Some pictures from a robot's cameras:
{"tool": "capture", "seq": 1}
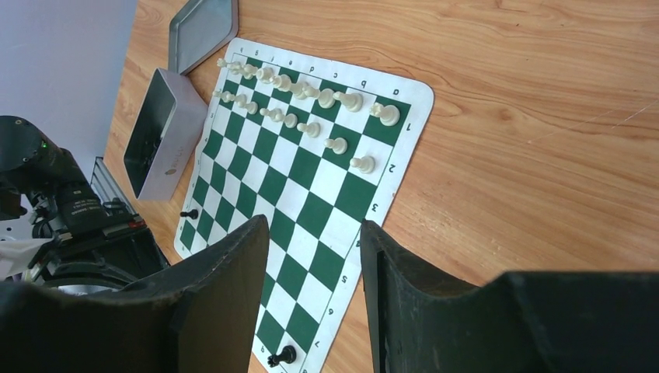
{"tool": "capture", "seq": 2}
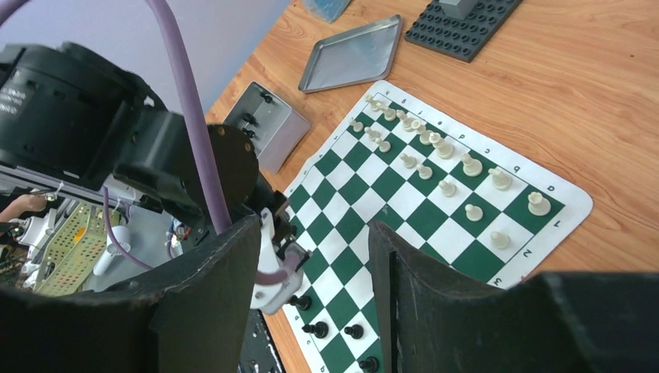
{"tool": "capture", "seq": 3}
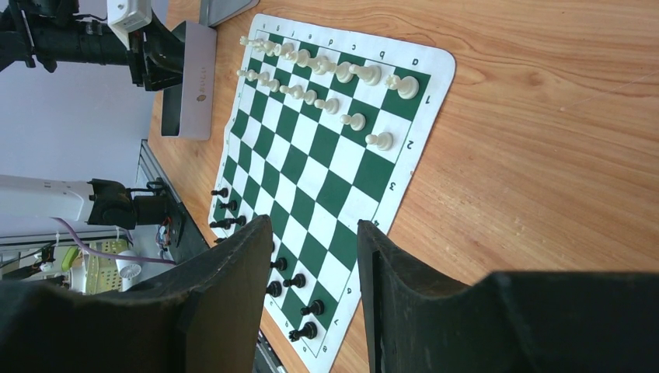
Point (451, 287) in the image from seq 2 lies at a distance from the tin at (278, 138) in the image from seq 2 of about 50.3cm.
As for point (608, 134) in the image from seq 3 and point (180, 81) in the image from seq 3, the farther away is point (180, 81) in the image from seq 3.
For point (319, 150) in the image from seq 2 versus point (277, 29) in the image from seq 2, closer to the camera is point (319, 150) in the image from seq 2.
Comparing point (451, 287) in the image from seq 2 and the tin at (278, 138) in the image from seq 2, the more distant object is the tin at (278, 138) in the image from seq 2.
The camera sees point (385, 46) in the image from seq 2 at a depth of 53.5cm.
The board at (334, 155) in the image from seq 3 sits 33.4cm from the camera.
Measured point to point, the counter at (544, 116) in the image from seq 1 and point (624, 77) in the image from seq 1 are 4.3cm apart.
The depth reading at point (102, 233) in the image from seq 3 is 97.6cm.
